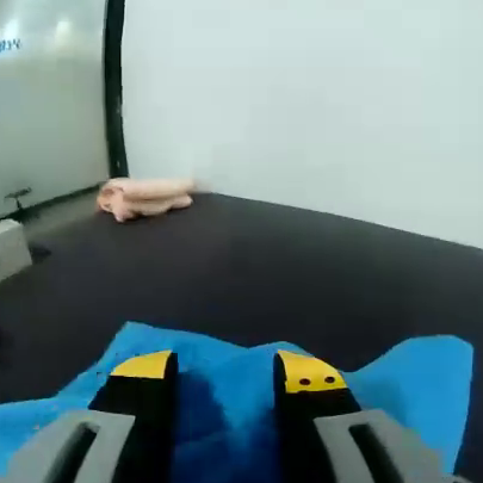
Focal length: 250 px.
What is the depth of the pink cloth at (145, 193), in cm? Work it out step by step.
Physical size ≈ 6.4 cm
Opposite edges: (145, 180), (145, 215)
Apparent size = 215 - 180 = 35 px
Depth = focal length × physical size / apparent size = 250 × 6.4 / 35 = 45.7 cm
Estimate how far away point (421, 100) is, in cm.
26.1
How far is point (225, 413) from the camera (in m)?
0.10
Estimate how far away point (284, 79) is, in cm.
38.7
